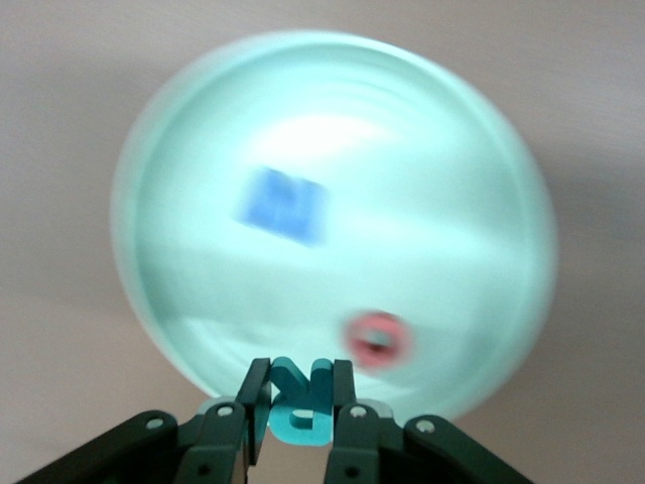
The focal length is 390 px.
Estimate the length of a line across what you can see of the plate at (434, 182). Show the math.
Real size ≈ 23.5 cm
Edges: (112, 193), (555, 251)
Size in pixels = √((555 − 112)² + (251 − 193)²) = 447 px
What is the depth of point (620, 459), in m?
0.218
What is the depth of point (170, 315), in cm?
21.7
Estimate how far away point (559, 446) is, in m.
0.222
